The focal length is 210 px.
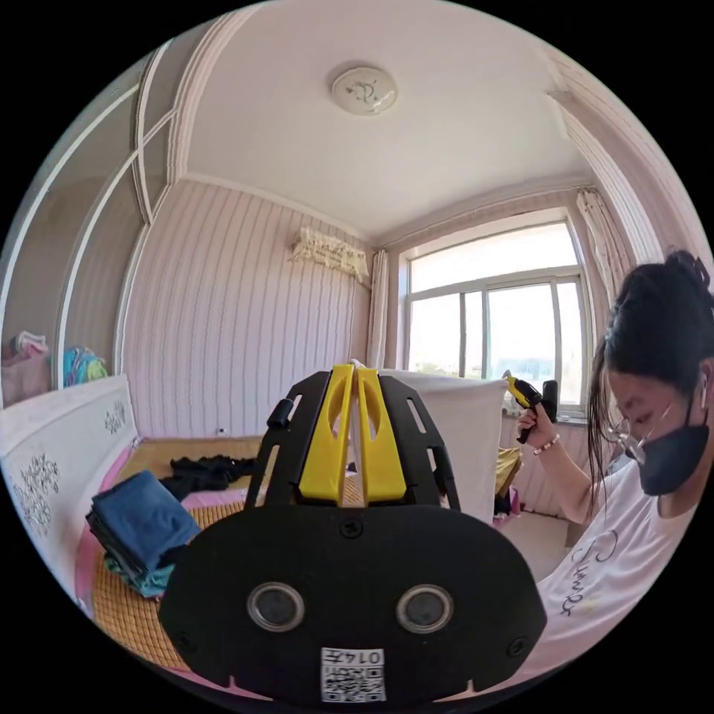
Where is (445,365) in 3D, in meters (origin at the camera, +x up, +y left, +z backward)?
(-0.006, -1.120, -2.638)

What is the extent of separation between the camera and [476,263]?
2.229 metres

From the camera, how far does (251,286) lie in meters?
1.988

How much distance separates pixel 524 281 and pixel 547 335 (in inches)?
24.87

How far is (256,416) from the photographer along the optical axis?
2.084 m

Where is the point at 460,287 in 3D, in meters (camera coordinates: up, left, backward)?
(0.988, -1.264, -2.403)

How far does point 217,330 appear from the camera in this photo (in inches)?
71.17

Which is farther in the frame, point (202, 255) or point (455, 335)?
point (455, 335)

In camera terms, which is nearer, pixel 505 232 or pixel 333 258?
pixel 505 232

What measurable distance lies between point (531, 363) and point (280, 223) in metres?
3.248

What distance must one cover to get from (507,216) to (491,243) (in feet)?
1.566

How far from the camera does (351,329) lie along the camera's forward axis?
2.912 meters

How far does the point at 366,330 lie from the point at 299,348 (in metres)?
1.110

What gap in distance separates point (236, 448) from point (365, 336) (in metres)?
2.223

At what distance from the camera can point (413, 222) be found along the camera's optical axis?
2.483m

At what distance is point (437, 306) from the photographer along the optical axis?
8.960 ft

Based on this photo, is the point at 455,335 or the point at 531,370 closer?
the point at 531,370

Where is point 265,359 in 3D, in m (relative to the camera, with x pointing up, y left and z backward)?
(0.059, 1.034, -2.142)

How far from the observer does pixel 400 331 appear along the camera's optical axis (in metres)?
3.019

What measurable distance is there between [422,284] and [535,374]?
6.447 feet

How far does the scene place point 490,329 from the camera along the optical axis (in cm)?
213.8
